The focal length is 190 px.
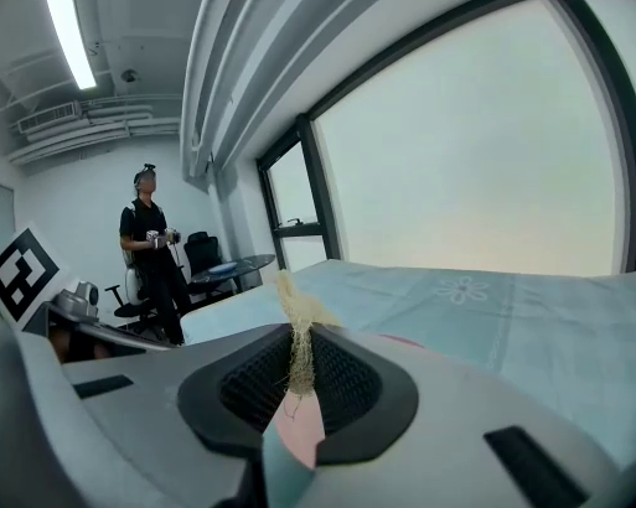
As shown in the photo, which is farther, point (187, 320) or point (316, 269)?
point (316, 269)

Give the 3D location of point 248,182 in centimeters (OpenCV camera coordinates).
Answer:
(-79.7, -81.5, 194.5)

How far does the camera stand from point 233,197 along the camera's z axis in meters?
2.165

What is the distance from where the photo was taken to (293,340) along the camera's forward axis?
4.16 inches

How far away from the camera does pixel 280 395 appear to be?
94 millimetres

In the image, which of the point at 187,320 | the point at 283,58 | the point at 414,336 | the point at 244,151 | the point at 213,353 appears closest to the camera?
the point at 213,353

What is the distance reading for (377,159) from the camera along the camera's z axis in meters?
0.990

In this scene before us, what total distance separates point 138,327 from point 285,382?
2.921m

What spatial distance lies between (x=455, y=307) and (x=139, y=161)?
11.507 feet

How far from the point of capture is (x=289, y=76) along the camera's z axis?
0.802 meters

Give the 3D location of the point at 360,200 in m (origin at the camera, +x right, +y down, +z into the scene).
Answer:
(0.284, -0.353, 1.191)

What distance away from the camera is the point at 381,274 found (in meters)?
0.721

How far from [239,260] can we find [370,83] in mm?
1861

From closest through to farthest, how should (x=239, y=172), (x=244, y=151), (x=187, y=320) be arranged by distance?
(x=187, y=320) → (x=244, y=151) → (x=239, y=172)

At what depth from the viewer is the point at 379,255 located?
47.63 inches

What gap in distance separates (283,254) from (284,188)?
2.624ft

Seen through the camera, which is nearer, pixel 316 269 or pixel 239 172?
pixel 316 269

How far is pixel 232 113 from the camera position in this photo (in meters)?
1.214

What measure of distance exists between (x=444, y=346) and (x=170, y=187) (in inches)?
127.31

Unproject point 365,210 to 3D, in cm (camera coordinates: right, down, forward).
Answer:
(31.3, -28.5, 119.0)

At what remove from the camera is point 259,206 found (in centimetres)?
205.1

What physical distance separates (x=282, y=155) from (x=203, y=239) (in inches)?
68.29
